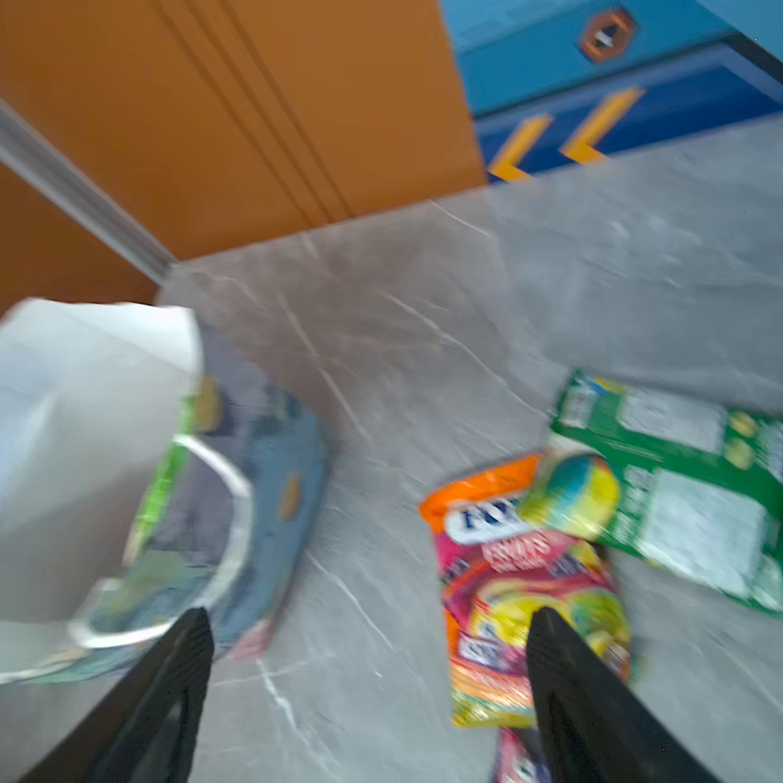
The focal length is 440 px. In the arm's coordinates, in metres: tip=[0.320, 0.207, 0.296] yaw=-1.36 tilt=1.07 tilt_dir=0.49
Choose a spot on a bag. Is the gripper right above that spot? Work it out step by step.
Bag: pixel (671, 477)
Spot straight below the gripper: (550, 655)
Offset right in the image ~ 0.101 m
Offset up in the image ~ 0.098 m
Image right, in the arm's axes = (cos(yaw), sin(yaw)) = (cos(-1.36), sin(-1.36)) = (0.209, -0.978)
Image up, in the arm's axes = (-sin(yaw), cos(yaw)) = (0.978, 0.209)
Move = offset right * image right + offset up * image up = 0.101 * (0.209, -0.978) + 0.098 * (0.978, 0.209) = (0.117, -0.078) m
Target = tip + move = (0.320, 0.207) + (0.117, -0.078) = (0.437, 0.129) m
Distance to move = sqrt(0.117**2 + (-0.078)**2) = 0.141 m
Lined up (within 0.02 m)? 0.141 >= 0.02, so no
